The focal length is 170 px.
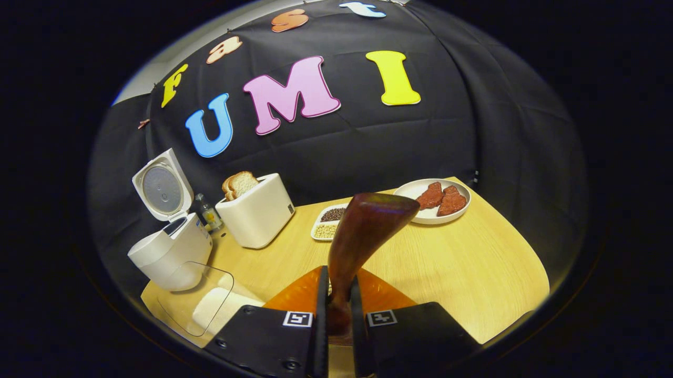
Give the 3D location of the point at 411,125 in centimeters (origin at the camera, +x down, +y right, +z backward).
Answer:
(-27.8, 27.1, -52.2)

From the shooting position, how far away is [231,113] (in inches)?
21.86

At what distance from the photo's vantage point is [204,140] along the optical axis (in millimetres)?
608

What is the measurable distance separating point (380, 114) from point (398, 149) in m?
0.159

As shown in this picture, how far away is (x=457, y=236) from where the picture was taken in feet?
0.835

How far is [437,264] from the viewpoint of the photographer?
21.9cm

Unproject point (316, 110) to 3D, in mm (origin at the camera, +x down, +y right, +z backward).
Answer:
(-336, -73, -535)

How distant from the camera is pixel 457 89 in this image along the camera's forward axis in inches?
16.41

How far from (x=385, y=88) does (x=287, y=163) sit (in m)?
0.493

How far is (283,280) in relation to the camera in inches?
11.14

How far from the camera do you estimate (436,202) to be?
13.84 inches

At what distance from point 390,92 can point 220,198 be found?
96.6 centimetres

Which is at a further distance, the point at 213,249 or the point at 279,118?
the point at 279,118

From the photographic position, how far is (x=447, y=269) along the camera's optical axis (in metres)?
0.202

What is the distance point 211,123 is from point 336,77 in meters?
0.621

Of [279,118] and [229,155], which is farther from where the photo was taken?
[229,155]

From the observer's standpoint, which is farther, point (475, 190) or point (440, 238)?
point (475, 190)

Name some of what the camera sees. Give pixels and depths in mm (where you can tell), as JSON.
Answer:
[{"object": "wooden spoon", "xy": [363, 237], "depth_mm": 80}, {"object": "clear container", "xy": [194, 296]}, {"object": "toaster", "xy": [257, 212], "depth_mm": 393}, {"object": "open rice cooker", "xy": [171, 249]}]
